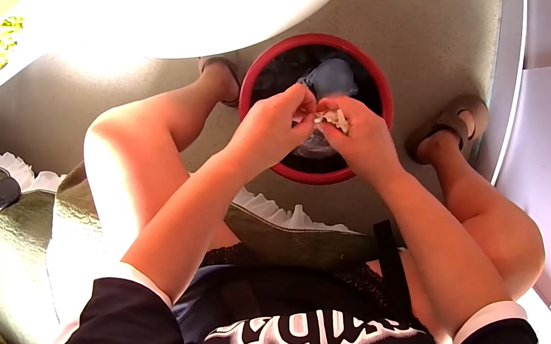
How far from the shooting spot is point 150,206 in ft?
1.159

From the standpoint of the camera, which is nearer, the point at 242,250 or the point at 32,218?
the point at 242,250

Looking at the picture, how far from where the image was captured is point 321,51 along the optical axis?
1.481 ft

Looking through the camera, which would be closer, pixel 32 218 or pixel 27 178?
pixel 32 218

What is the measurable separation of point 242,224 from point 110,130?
27.7 cm

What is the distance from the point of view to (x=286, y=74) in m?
0.494

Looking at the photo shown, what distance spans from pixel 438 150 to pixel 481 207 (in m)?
0.233

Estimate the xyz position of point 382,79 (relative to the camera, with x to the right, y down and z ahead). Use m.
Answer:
(0.159, -0.142, 0.423)

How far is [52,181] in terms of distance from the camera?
0.712m

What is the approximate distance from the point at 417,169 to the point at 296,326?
2.151ft

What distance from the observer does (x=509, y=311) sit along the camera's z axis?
222 mm

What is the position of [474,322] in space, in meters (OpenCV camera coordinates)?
(0.209, 0.144, 0.236)

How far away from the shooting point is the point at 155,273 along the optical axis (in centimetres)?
29.1

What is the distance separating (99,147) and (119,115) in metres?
0.050

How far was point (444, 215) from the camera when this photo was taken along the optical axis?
298 mm

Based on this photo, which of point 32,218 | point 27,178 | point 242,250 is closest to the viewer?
point 242,250

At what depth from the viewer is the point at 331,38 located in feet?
1.379

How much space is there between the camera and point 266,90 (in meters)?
0.494

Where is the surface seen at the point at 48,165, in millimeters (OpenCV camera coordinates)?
(-740, -48, 801)

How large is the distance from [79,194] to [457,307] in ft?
2.098

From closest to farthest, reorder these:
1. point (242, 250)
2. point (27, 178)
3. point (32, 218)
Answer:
1. point (242, 250)
2. point (32, 218)
3. point (27, 178)

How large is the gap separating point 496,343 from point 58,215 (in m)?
0.711
